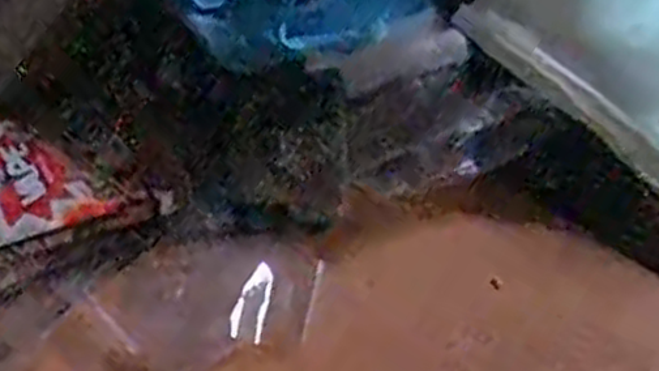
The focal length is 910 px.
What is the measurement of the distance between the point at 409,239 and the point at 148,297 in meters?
0.204

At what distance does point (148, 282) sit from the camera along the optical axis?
67.9cm

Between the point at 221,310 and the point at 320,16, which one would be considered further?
the point at 320,16

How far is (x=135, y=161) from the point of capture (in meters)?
0.732

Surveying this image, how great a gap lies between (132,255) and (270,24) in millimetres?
212

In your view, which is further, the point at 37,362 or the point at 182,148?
the point at 182,148

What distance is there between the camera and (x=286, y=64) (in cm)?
74.1

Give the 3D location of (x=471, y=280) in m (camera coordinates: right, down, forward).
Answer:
(0.111, 0.074, 0.706)

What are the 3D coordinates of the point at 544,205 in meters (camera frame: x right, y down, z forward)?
(0.177, 0.017, 0.749)

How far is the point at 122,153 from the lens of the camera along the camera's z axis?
73.5 centimetres

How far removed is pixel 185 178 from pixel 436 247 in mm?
205

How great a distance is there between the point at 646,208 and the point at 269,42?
0.334 metres

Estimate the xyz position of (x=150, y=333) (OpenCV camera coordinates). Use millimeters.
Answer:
(-129, 107, 653)

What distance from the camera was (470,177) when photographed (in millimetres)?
756

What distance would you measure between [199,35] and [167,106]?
6.2cm

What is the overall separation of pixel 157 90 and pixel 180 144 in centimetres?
4.9

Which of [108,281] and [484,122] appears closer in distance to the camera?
[108,281]

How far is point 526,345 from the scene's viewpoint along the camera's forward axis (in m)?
0.692

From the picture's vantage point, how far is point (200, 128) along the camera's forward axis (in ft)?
2.423

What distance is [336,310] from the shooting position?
2.223ft

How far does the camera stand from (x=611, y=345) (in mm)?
692
